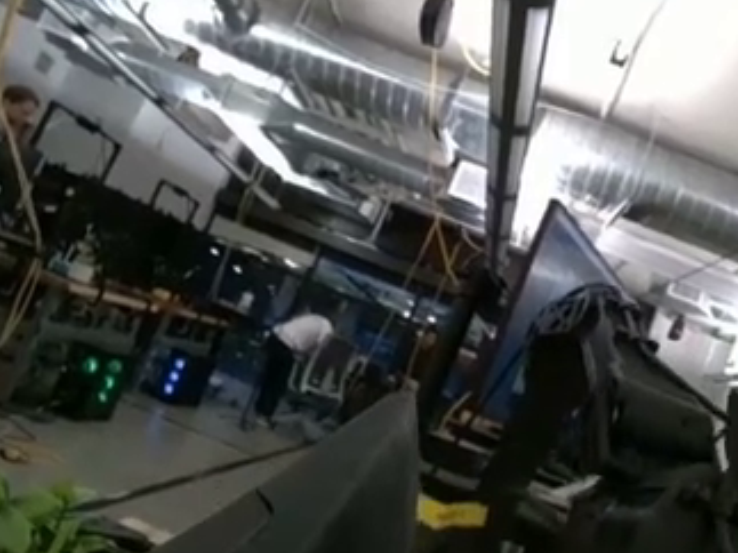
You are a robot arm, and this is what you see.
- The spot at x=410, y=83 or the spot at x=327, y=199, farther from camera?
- The spot at x=327, y=199
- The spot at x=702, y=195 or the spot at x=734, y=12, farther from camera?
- The spot at x=702, y=195
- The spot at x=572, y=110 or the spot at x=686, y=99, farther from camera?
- The spot at x=572, y=110
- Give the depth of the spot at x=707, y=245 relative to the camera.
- About 4.08 m
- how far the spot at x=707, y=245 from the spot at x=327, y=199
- About 2.70 m
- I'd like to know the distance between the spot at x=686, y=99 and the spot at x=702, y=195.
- About 0.61 m
